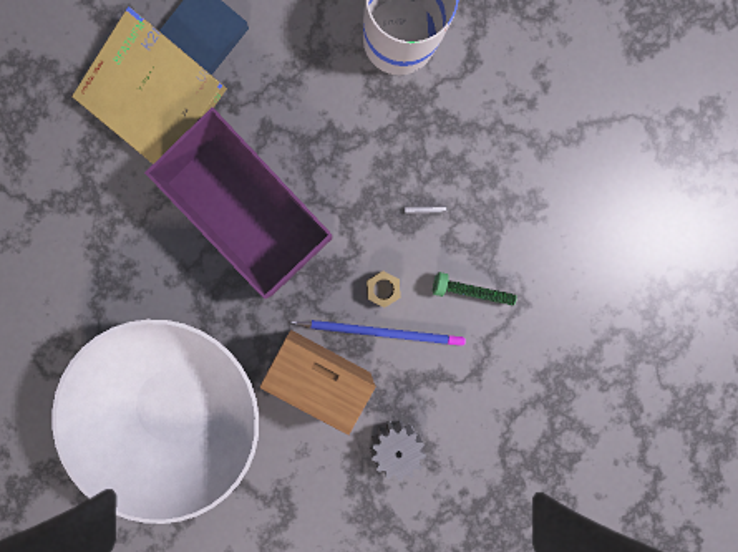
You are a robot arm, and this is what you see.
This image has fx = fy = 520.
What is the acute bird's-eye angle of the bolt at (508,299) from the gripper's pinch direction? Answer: 12°
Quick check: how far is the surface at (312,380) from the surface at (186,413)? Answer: 123 millimeters
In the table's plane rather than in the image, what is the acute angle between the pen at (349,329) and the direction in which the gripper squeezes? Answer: 6°
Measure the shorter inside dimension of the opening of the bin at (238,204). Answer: 64 millimeters
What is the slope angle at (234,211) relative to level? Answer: 0°
